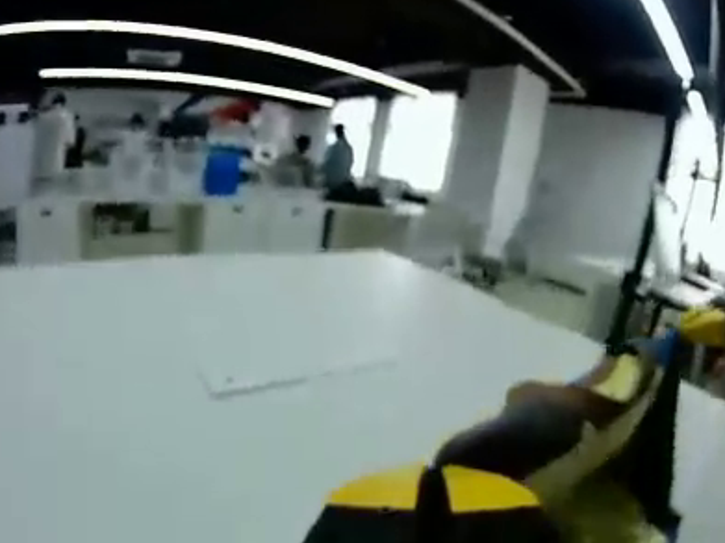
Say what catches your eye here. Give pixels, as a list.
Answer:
- garment (572, 421)

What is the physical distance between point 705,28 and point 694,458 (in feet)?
10.90

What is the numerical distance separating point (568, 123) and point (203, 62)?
5.52 m

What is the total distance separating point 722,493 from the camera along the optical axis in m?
0.26

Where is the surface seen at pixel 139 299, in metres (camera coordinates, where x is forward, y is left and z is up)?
(0.637, 0.411, -0.042)

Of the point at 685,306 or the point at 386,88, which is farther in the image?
the point at 386,88

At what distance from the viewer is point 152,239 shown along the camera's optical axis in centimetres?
405.3

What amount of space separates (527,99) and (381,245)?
271.6 cm

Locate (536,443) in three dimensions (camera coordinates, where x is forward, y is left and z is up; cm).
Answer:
(13.0, -6.5, -6.6)

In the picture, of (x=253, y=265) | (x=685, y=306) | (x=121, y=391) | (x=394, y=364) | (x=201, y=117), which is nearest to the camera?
(x=121, y=391)

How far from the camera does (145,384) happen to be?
1.331ft

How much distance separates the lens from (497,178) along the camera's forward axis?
4.00m

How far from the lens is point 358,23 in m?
3.87

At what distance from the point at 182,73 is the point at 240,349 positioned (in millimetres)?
6510

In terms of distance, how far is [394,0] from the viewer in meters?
3.21

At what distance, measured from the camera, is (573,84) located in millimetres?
3797

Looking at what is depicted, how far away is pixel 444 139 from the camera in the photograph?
5.04 meters
